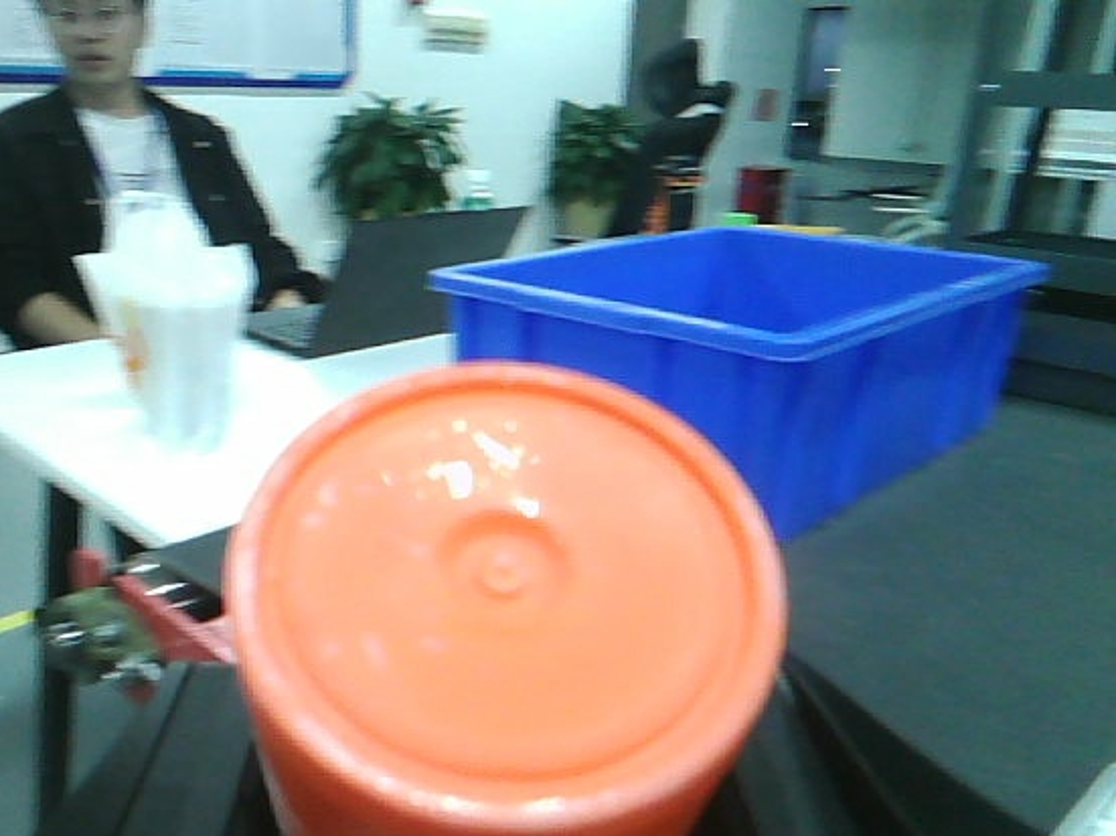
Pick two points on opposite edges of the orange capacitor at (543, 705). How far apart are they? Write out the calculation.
True size ~ 4.4 cm
Edge pixels: (226, 587), (723, 772)
Apparent size = sqrt((723 - 226)**2 + (772 - 587)**2) = 530 px
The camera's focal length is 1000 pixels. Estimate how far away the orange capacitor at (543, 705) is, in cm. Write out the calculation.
Depth = focal length * true size / apparent size = 1000 * 4.4 / 530 = 8.3 cm
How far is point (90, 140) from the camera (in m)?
2.101
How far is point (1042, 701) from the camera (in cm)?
58.9
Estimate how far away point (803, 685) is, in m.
0.093
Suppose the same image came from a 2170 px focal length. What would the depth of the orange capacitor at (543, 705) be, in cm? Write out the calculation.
Depth = focal length * true size / apparent size = 2170 * 4.4 / 530 = 18.0 cm
